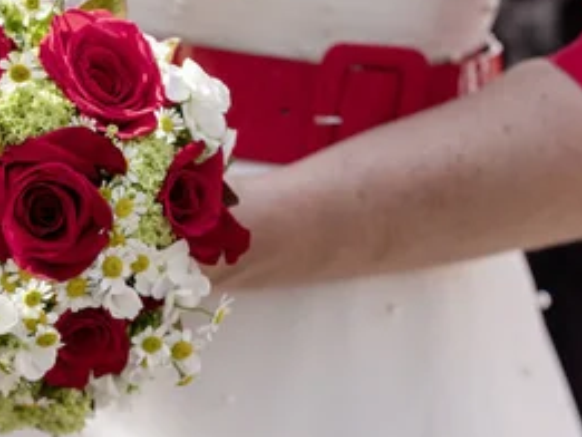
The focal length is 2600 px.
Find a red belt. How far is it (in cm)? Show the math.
Location: (333, 92)
Edges: (233, 103), (500, 72)
Size in pixels = √((500 - 233)² + (103 - 72)²) = 269 px
True size ≈ 14.5 cm
Distance from the camera = focal length × true size / size in pixels = 2600 × 14.5 / 269 = 140.1 cm
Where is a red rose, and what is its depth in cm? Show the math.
Location: (50, 201)
Edges: (14, 259), (92, 130)
Size in pixels = √((92 - 14)² + (259 - 130)²) = 151 px
True size ≈ 6.9 cm
Distance from the camera = focal length × true size / size in pixels = 2600 × 6.9 / 151 = 118.8 cm
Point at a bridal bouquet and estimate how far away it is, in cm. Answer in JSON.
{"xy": [10, 201], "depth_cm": 119.1}
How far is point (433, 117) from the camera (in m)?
1.364
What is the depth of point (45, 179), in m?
1.192
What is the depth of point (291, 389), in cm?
143.4
